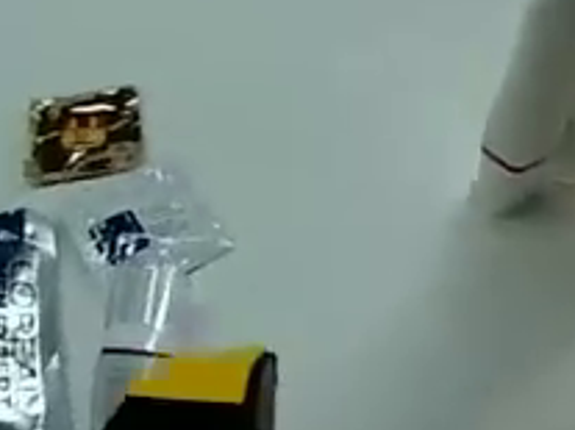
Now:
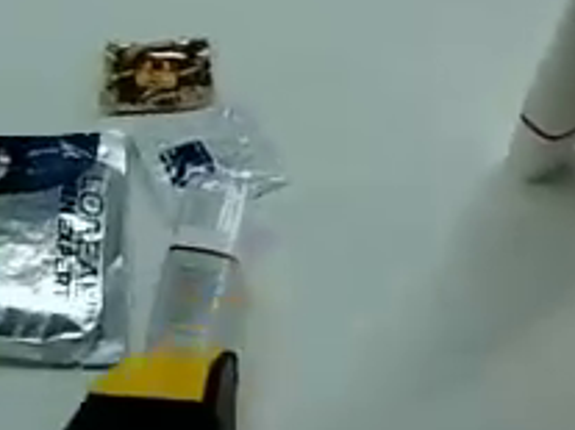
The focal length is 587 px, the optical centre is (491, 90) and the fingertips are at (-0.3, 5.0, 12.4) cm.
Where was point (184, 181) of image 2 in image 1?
[118, 257]
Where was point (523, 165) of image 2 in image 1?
[489, 200]
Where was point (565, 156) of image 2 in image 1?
[535, 185]
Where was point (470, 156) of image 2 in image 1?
[430, 190]
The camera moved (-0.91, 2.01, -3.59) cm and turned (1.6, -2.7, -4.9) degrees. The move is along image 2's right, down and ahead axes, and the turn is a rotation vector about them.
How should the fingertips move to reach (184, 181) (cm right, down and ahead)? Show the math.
In image 1: (118, 257)
Lens distortion: too large to triangulate
Depth ≈ 24.0 cm
Right of the camera ≈ -14.0 cm
Down from the camera ≈ 4.2 cm
Offset = (right, down, depth) − fingertips = (-14.0, 4.2, 24.0) − (-0.3, 5.0, 12.4) = (-13.7, -0.8, 11.6) cm
Between the fingers? no
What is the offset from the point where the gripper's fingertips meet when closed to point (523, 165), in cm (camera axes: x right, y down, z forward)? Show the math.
In image 1: (489, 200)
Lens distortion: small
With the camera's turn undone = (489, 200) rotated by (-1.6, 2.7, 4.9) degrees = (507, 218)
Shift in y = 218 − 165 = 53 px
Pixels from centre = 218 − 90 = 128 px
Depth = (focal length × move down − pixels from centre × move ahead) / shift = (587 × 2.01 − 128 × (-3.59)) / 53 = (1179.87 − (-459.52)) / 53 = 1639.39 / 53 = 30.9 cm
Right of the camera = (x − centre x) × depth / focal length = (523 − 491) × 30.9 / 587 = 1.7 cm
Down from the camera = (y − centre y) × depth / focal length = (165 − 90) × 30.9 / 587 = 3.9 cm
Offset = (right, down, depth) − fingertips = (1.7, 3.9, 30.9) − (-0.3, 5.0, 12.4) = (2.0, -1.1, 18.5) cm
Between the fingers? no
